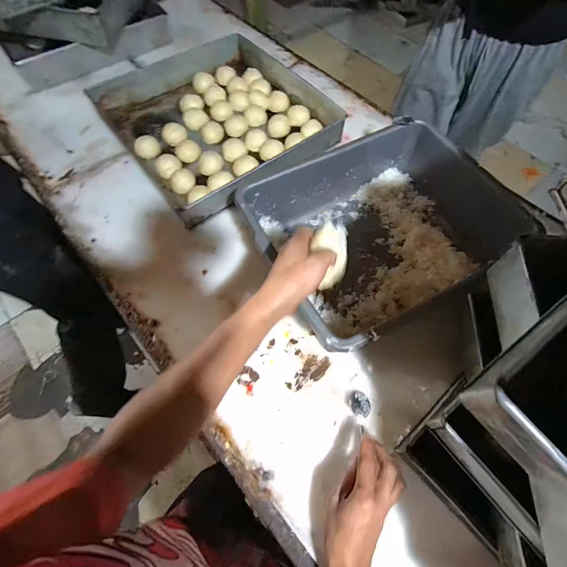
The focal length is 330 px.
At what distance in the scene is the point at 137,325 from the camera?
1.841 ft

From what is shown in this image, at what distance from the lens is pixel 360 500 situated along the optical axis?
36.9 cm

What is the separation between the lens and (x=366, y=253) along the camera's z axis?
60.0 cm

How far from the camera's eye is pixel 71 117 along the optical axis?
0.767 metres

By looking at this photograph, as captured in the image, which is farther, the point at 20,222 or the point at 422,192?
the point at 20,222

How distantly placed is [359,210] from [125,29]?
0.761m

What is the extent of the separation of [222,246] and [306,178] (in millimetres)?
199

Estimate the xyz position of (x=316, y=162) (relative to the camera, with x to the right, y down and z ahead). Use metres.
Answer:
(0.056, -0.205, 0.556)

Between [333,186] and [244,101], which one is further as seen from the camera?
[244,101]

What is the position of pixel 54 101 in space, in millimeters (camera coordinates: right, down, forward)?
(-532, -422, 760)

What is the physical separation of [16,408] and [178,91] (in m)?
1.442

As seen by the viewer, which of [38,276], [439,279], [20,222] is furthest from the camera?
[38,276]

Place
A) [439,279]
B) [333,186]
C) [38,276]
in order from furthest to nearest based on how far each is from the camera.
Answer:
[38,276] → [333,186] → [439,279]

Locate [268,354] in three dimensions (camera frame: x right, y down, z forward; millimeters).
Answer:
(-24, 115, 528)

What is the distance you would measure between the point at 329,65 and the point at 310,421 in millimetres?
2663

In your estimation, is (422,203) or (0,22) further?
(0,22)

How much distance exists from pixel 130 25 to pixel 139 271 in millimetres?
679

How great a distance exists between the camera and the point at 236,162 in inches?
26.70

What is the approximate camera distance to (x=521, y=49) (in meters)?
0.860

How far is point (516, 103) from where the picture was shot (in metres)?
1.001

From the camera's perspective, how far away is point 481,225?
22.47 inches

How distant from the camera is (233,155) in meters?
0.698

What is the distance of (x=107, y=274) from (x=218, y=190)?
0.828 feet
